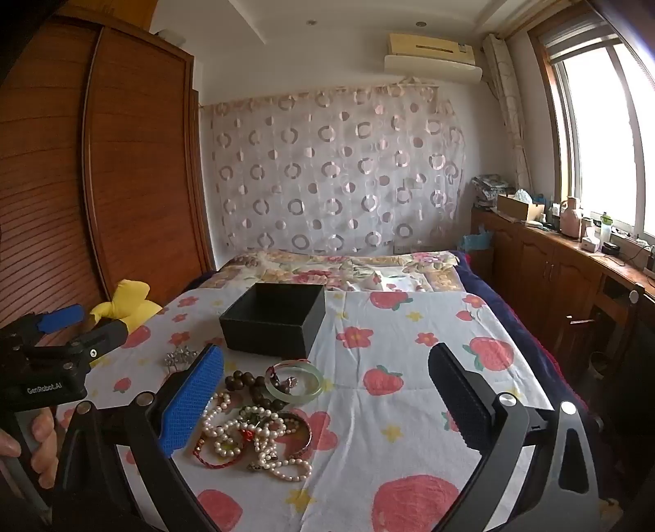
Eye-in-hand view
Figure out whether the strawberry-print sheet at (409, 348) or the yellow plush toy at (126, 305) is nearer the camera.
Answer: The strawberry-print sheet is closer to the camera.
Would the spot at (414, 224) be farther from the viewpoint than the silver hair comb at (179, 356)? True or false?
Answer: True
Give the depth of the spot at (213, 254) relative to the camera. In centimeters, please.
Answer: That's 236.5 cm.
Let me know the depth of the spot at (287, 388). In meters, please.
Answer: That's 0.272 m.
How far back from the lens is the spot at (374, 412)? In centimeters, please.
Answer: 23.9 cm from the camera.
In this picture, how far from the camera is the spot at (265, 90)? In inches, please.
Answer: 69.7 in or so.
